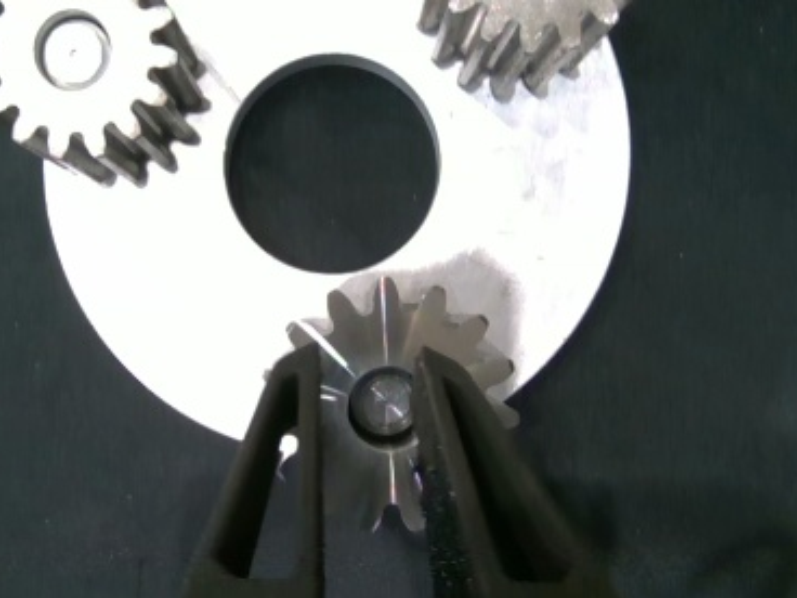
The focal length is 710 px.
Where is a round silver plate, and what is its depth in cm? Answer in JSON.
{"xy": [191, 300], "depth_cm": 17.3}
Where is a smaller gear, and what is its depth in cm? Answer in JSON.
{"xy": [92, 63], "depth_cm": 14.0}
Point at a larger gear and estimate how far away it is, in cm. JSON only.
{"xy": [371, 343], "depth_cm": 14.3}
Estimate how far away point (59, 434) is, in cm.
18.1
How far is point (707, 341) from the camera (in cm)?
17.5
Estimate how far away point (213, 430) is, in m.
0.180
